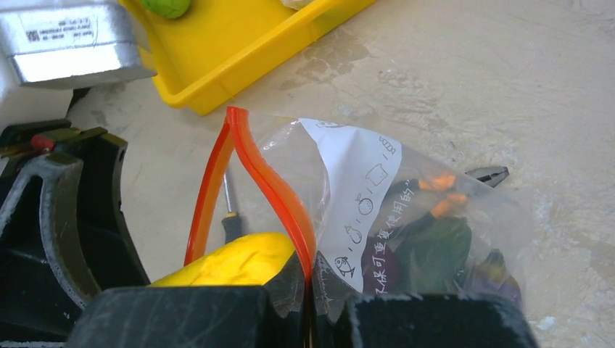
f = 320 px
Comparing how far pixel (595, 328) and pixel (537, 88) are from the camera, the farther is pixel (537, 88).
Between pixel (497, 38) and pixel (252, 296), the greater distance from the camera belongs to pixel (497, 38).
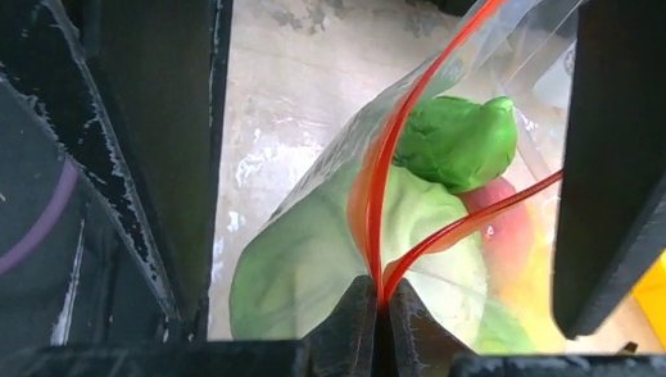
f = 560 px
Comparing how far pixel (102, 280) and pixel (392, 328) are from the camera, the farther is pixel (102, 280).
Between pixel (239, 68) and pixel (194, 246), the greater distance from the camera belongs to pixel (239, 68).
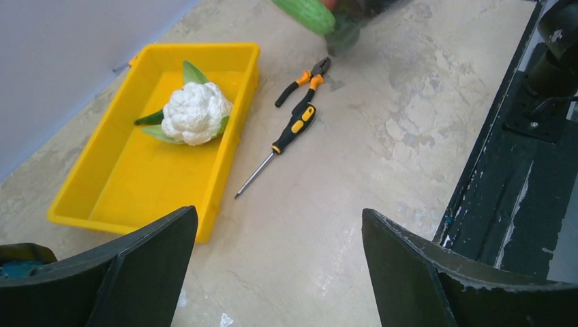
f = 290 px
Comparing how far pixel (388, 278) and pixel (488, 21) are from the camera, the farther is pixel (488, 21).
Between pixel (317, 304) and pixel (34, 132), the greater distance from the camera belongs to pixel (34, 132).
